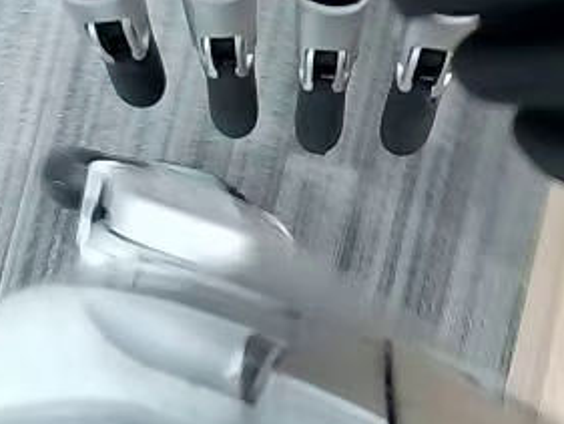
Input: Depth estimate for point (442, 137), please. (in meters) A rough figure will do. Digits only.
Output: 0.66
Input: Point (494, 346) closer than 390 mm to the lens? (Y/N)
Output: N
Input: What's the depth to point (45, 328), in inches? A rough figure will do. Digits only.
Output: 6
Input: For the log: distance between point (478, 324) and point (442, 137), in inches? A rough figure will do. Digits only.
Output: 8
